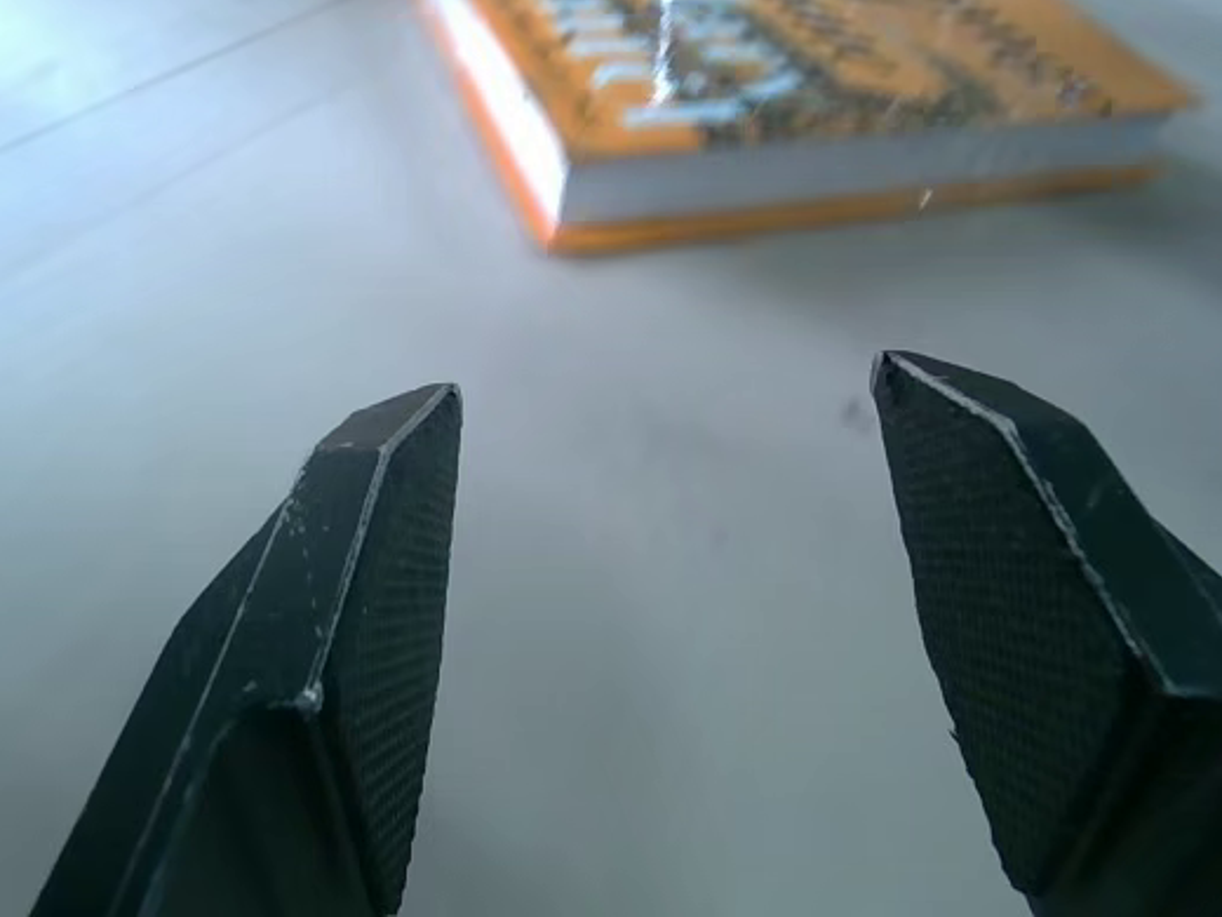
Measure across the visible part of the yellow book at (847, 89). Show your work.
Physical size ≈ 23.9 cm
Edges: (454, 72), (1189, 105)
Size in the image = √((1189 - 454)² + (105 - 72)²) = 736 px
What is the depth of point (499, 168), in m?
0.263
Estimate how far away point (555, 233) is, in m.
0.236
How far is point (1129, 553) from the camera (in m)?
0.064
